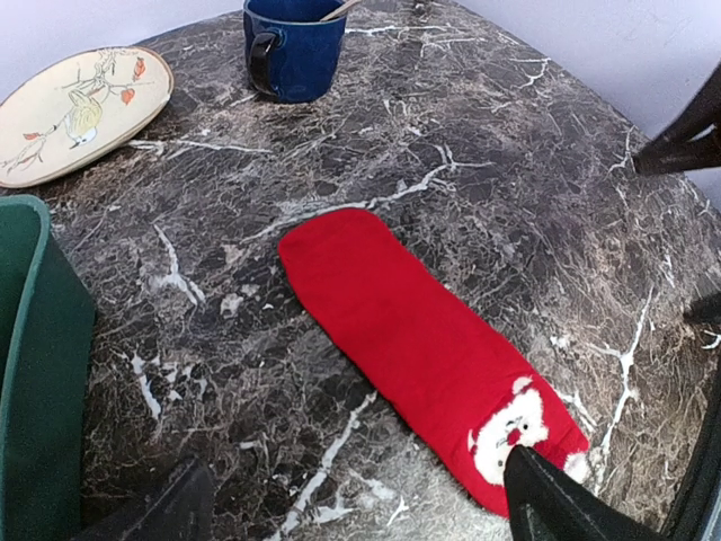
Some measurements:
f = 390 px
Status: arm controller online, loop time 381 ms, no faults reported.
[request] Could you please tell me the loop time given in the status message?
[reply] 381 ms
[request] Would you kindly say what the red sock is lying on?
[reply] A dark marble-patterned tabletop
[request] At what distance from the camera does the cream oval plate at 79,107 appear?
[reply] Roughly 276 mm.
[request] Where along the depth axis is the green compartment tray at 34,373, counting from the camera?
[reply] It's 121 mm away.
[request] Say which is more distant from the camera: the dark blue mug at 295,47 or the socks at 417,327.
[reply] It would be the dark blue mug.
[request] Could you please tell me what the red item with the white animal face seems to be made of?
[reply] It seems to be made of soft knitted fabric.
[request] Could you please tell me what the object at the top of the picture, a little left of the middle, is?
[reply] A dark blue mug
